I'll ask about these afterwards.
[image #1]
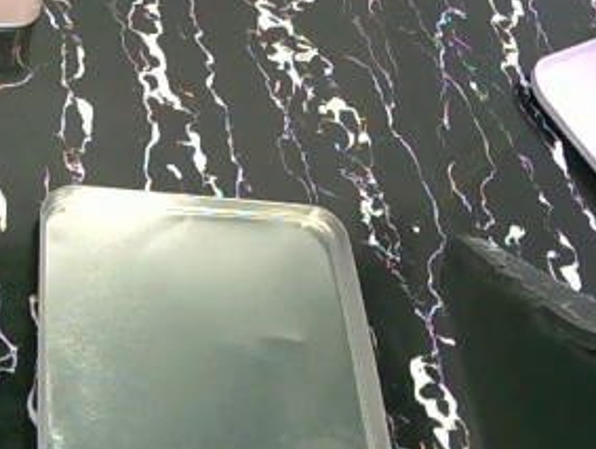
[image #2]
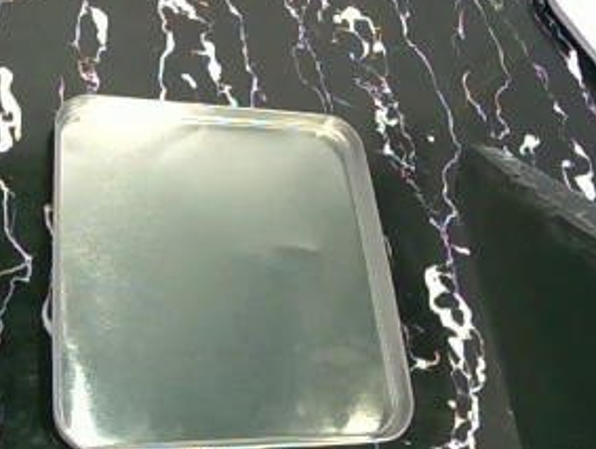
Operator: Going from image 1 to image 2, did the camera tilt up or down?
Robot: Down.
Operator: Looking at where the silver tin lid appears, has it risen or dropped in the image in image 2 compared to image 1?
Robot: Risen.
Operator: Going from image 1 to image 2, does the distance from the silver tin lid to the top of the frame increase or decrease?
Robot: Decrease.
